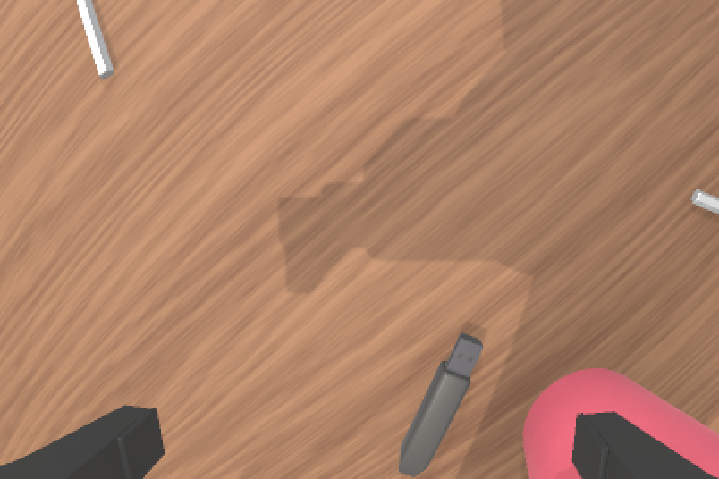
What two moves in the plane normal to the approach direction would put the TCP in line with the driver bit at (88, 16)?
Left: 110 mm, then up: 118 mm.
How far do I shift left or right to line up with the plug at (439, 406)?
Right: 20 mm.
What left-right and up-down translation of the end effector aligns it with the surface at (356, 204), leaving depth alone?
Left: 7 mm, then up: 46 mm.
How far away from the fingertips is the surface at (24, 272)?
168 mm.
